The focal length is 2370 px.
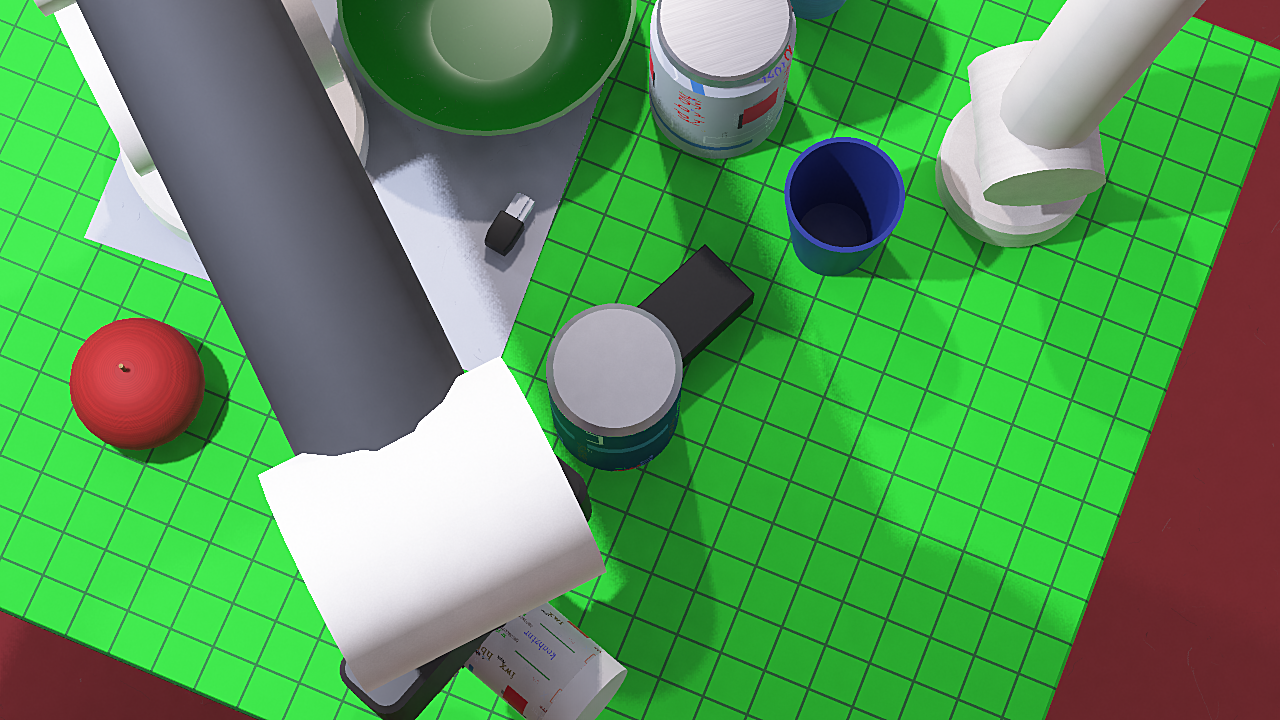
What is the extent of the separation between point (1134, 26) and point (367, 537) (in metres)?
0.433

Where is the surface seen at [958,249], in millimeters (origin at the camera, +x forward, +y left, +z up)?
(1405, -189, 66)

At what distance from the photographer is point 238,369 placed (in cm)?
138.6

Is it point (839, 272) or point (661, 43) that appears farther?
point (839, 272)

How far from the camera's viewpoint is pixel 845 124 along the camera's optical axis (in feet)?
4.666

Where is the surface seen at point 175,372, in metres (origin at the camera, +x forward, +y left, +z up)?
(1.323, 0.260, -0.007)

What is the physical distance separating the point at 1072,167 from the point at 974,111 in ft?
0.232

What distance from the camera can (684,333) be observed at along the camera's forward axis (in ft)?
4.481

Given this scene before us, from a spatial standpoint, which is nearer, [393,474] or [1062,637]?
[393,474]

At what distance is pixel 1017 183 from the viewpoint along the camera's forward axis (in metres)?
1.300

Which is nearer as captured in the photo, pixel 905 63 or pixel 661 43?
pixel 661 43

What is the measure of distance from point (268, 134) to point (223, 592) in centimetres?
39.8

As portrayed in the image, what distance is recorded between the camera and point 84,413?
4.349ft

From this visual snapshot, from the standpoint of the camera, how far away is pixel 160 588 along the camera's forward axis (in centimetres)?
135.7

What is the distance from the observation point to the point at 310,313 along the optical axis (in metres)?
1.031

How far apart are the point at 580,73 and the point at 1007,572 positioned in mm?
385

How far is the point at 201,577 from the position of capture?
53.48 inches
